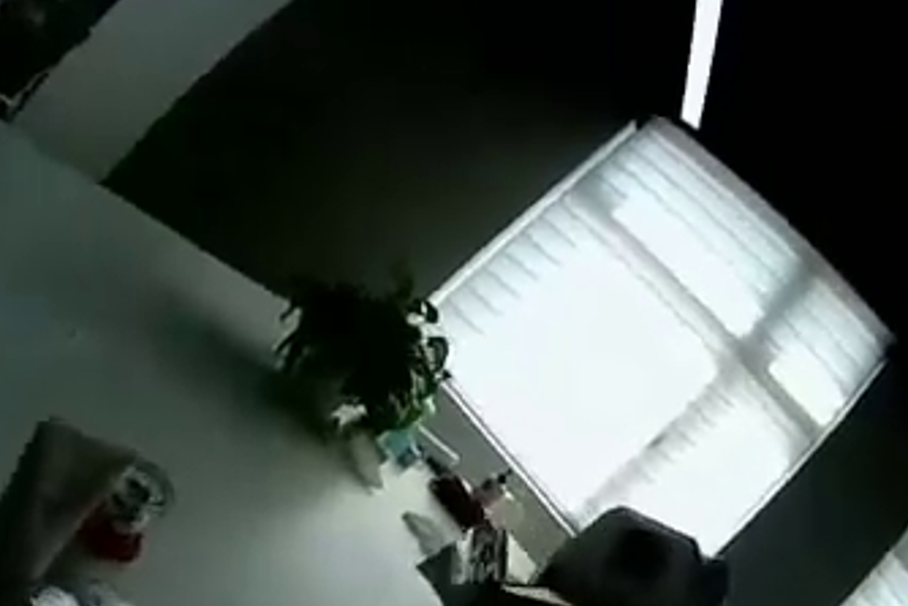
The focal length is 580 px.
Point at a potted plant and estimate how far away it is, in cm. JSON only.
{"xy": [365, 351], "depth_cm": 110.1}
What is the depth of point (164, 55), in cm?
232.9
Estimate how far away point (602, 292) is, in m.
2.628
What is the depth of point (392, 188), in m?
2.879
